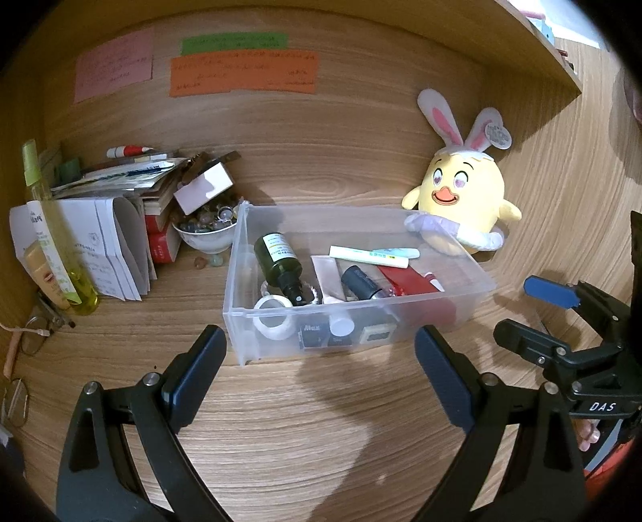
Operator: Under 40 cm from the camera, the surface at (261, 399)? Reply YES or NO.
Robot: YES
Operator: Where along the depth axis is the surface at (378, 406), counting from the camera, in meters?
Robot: 0.183 m
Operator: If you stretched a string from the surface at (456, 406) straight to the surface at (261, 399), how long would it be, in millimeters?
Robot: 167 mm
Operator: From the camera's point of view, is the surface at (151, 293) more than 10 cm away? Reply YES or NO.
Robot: YES
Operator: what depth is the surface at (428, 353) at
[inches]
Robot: 3.5 in
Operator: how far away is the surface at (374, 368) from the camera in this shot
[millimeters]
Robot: 215 mm
